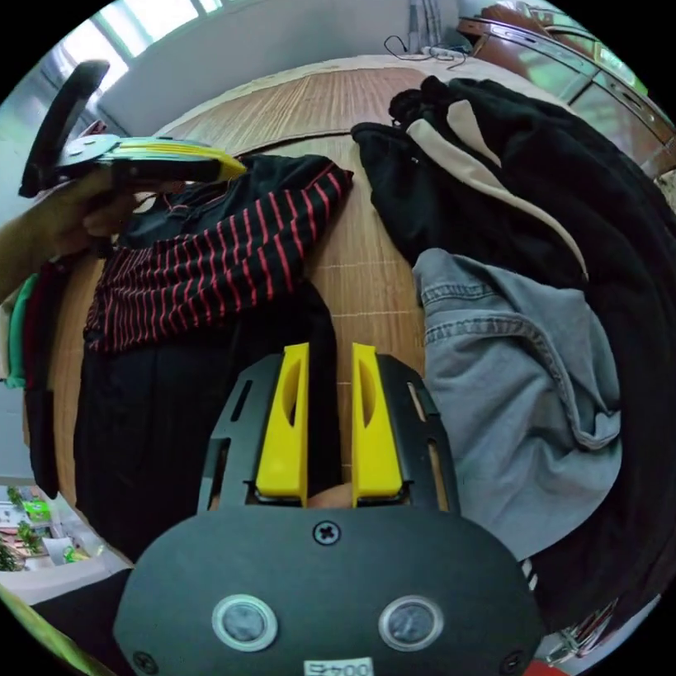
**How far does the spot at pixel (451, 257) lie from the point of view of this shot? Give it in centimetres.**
15.4

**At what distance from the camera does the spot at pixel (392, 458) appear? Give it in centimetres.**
6.4

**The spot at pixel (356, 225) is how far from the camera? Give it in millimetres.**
212

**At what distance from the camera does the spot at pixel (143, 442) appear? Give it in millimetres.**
183

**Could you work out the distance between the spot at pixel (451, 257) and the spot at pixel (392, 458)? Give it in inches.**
5.8

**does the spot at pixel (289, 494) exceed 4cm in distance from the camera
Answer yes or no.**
Yes.

